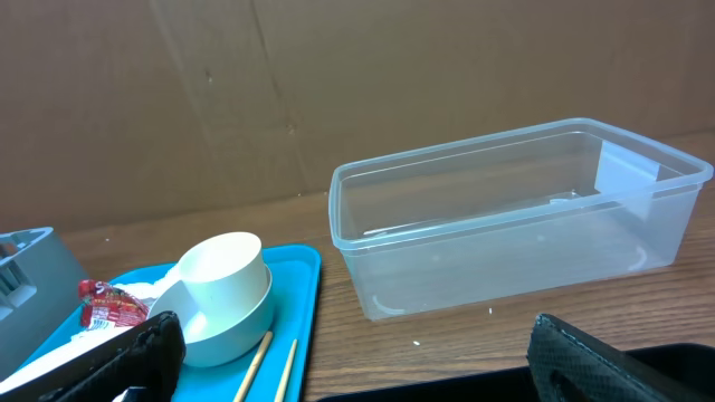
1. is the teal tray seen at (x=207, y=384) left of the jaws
Yes
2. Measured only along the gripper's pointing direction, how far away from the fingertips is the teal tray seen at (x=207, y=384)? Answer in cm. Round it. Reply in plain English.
The forward distance from the fingertips along the approach axis to the teal tray seen at (x=207, y=384) is 15 centimetres.
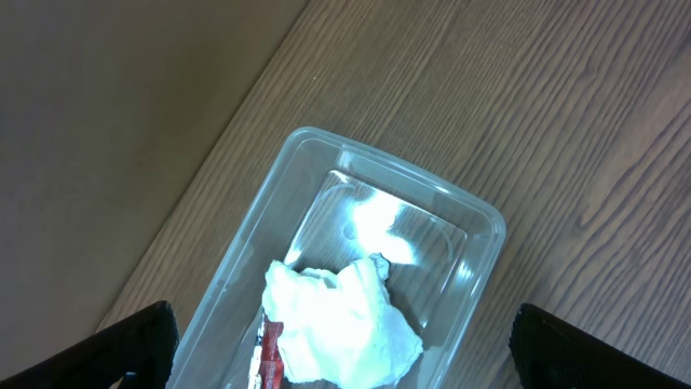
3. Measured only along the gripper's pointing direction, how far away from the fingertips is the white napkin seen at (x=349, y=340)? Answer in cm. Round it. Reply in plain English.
The forward distance from the fingertips along the approach axis to the white napkin seen at (x=349, y=340) is 16 centimetres.
